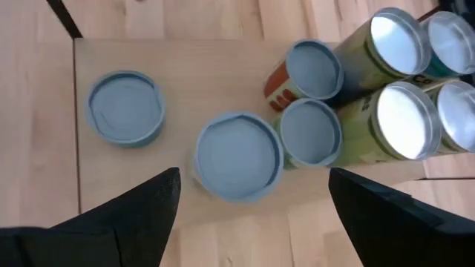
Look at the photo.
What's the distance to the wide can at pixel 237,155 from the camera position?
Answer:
16.9 centimetres
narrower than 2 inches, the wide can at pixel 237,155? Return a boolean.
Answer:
False
